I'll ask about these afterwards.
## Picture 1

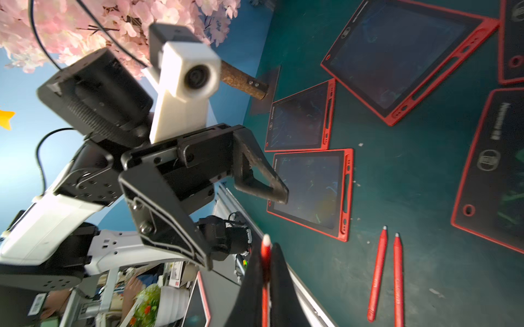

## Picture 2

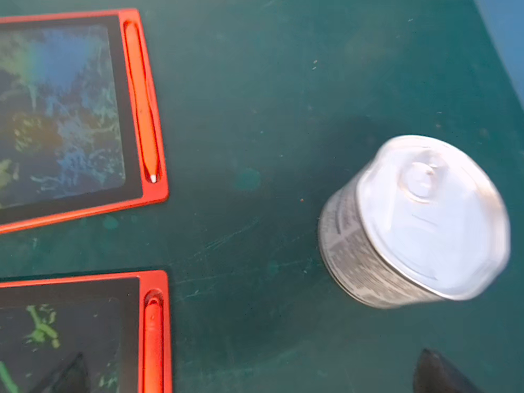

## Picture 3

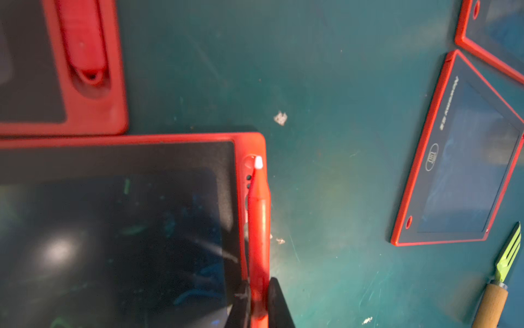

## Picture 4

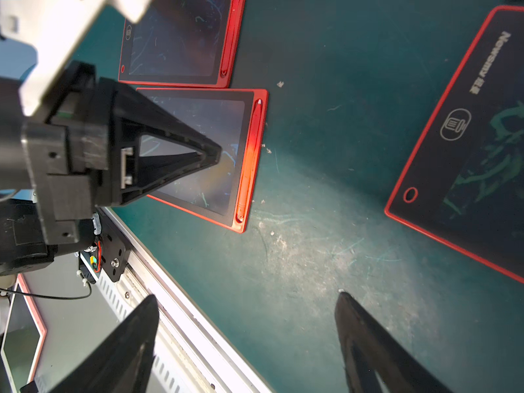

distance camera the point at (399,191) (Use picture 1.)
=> 25.1 cm
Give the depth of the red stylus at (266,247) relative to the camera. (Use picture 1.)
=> 8.8 cm
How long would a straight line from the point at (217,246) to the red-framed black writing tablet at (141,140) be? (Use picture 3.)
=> 5.2 cm
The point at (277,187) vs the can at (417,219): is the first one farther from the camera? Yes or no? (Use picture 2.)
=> yes
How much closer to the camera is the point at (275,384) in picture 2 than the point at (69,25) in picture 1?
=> 14.0 cm
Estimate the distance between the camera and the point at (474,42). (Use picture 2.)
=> 33.0 cm
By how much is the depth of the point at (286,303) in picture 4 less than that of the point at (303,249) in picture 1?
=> 13.4 cm
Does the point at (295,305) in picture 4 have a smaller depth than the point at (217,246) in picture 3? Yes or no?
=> no
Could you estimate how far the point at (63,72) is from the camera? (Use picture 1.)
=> 15.9 cm
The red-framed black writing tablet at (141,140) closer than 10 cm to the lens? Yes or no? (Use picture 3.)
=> yes
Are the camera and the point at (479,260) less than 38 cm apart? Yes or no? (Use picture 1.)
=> yes
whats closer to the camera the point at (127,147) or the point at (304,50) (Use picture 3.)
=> the point at (127,147)
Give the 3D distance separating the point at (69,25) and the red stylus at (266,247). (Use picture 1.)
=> 50.5 cm
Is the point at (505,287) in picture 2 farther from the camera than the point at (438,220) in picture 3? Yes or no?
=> yes
